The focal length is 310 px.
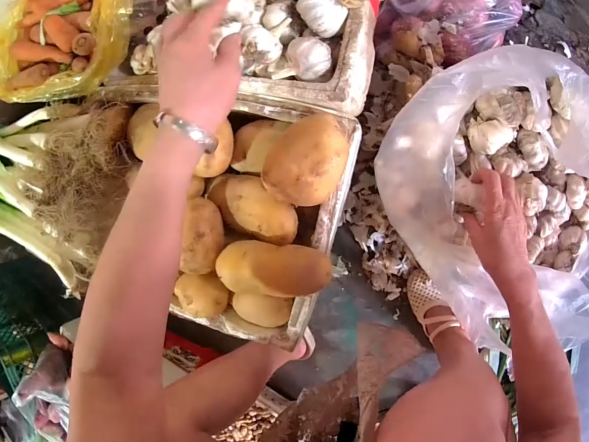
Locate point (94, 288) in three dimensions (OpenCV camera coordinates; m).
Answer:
(-0.161, 0.051, 0.209)

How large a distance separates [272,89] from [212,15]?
0.131 meters

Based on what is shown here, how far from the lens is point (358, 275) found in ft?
2.013

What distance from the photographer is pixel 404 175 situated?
390mm

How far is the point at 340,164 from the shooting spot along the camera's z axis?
0.296 m

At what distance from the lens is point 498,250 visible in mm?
312

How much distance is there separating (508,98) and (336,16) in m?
0.226

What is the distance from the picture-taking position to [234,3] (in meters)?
0.246

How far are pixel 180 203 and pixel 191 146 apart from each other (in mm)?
44

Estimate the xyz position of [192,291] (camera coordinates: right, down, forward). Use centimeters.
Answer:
(-13.7, 9.4, 39.5)

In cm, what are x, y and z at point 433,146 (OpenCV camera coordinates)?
(17.5, -9.7, 36.0)

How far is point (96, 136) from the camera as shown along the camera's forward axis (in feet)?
1.139

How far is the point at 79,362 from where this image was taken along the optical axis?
0.184 metres

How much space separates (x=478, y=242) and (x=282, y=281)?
250 mm

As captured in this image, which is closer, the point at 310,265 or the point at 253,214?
the point at 310,265

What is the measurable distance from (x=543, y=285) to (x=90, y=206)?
0.666 metres

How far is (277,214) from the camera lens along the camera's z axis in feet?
1.181

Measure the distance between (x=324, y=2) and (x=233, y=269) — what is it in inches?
12.66

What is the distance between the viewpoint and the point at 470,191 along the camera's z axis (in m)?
0.365
